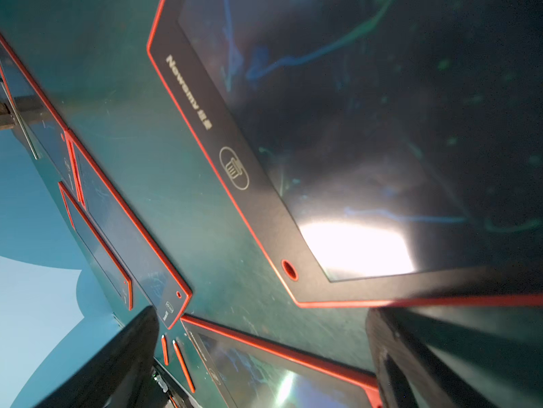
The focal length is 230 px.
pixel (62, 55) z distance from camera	6.8 inches
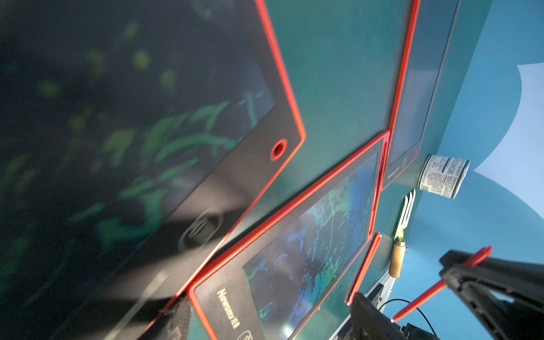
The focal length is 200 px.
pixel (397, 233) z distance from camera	15.3 inches
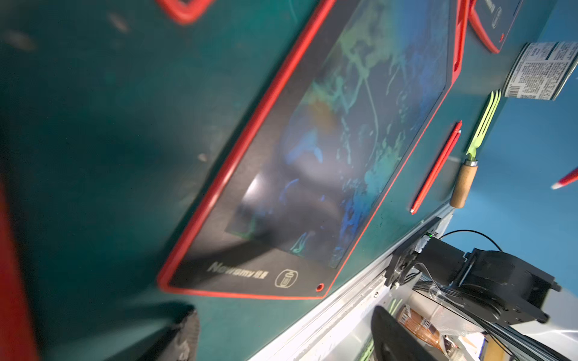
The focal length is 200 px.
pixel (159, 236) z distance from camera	2.6 inches
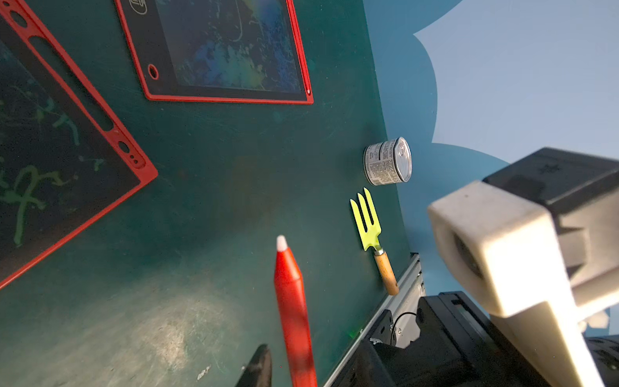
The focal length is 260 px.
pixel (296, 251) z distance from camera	12.7 inches
